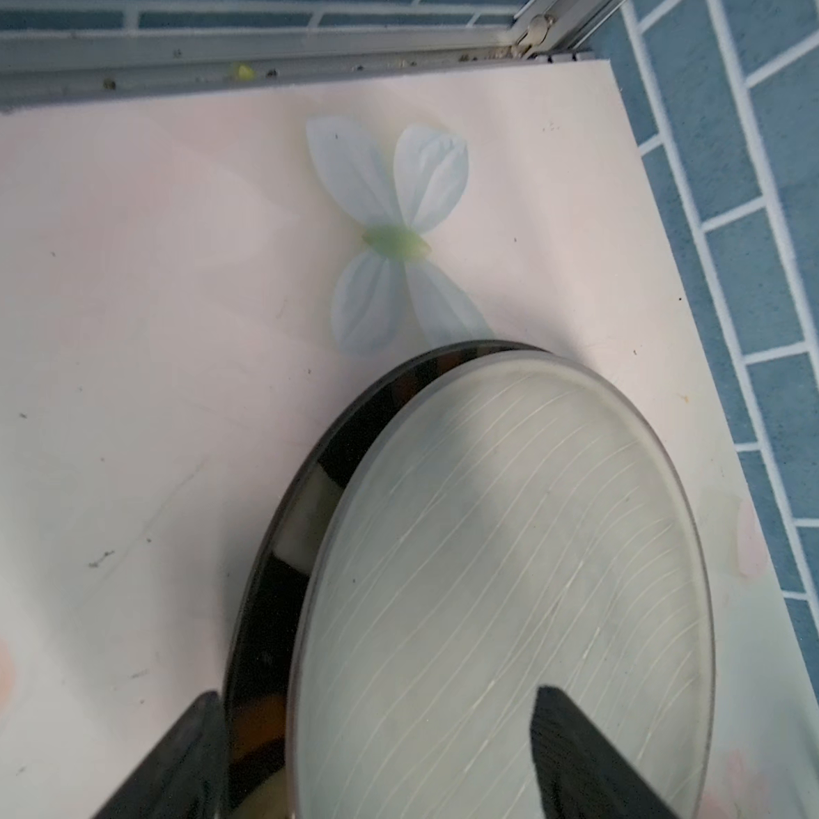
the frontmost plate located at (508, 570) distance from fingertips	8.7 centimetres
